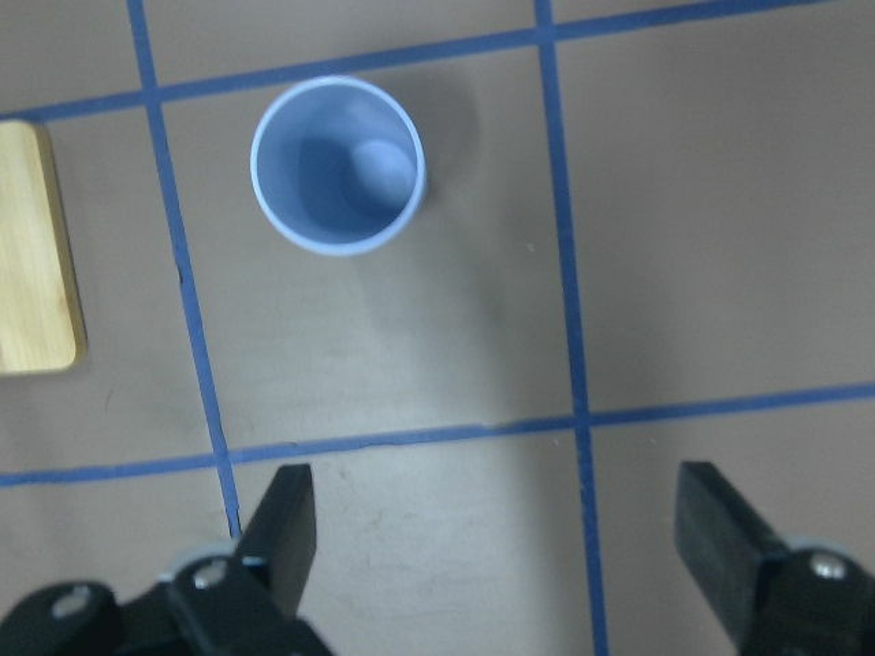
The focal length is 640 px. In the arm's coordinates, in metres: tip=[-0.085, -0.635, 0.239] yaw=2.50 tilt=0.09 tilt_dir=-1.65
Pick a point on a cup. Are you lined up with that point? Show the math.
Cup: pixel (337, 163)
Going straight down, the gripper lands at: (495, 335)
Gap right in the picture ≈ -0.096 m
Gap up in the picture ≈ 0.108 m
Picture right, in the arm's axes = (cos(yaw), sin(yaw)) = (cos(2.50), sin(2.50)) = (-0.801, 0.598)
Picture up, in the arm's axes = (-sin(yaw), cos(yaw)) = (-0.598, -0.801)
Move = gap right × picture right + gap up × picture up = -0.096 × (-0.801, 0.598) + 0.108 × (-0.598, -0.801) = (0.012, -0.144) m
Target = tip + move = (-0.085, -0.635) + (0.012, -0.144) = (-0.073, -0.779) m
Distance to move = √(0.012² + (-0.144)²) = 0.144 m
Lined up (within 0.02 m)? 0.144 ≥ 0.02, so no
